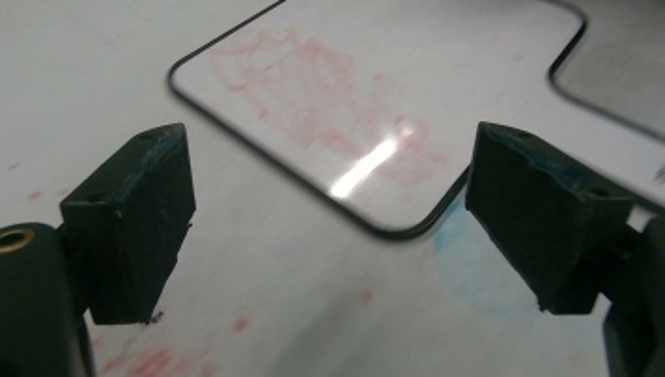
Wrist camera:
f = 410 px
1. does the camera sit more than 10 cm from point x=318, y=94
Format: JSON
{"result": true}
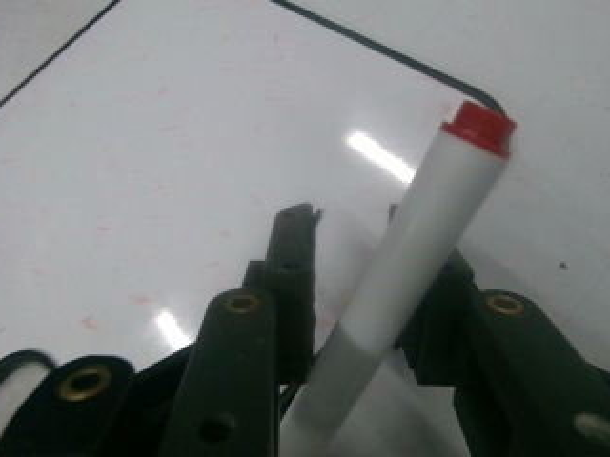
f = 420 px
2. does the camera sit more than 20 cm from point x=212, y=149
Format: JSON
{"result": false}
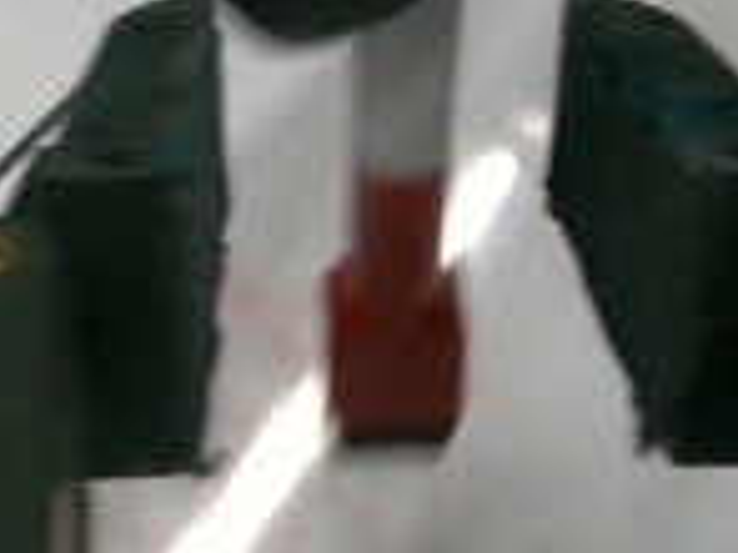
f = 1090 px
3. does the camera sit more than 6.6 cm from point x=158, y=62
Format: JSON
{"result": true}
